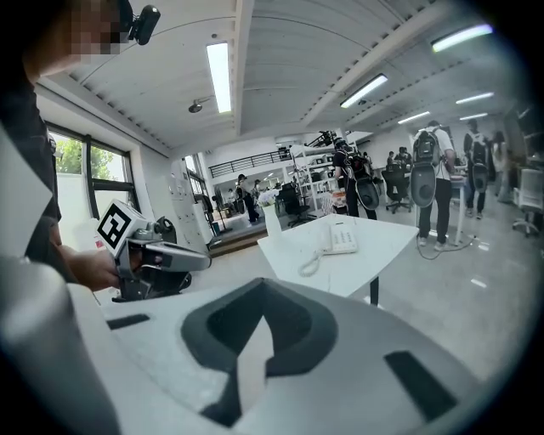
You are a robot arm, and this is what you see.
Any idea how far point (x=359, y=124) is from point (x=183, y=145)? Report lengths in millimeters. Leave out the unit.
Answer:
5848
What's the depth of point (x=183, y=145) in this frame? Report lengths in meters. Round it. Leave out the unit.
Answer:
2.70
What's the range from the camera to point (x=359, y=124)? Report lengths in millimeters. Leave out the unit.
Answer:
3480
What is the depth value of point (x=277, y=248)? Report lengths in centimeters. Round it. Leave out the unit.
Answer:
73
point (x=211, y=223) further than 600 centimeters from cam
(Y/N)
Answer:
N.
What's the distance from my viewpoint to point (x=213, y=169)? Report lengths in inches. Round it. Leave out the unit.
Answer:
155
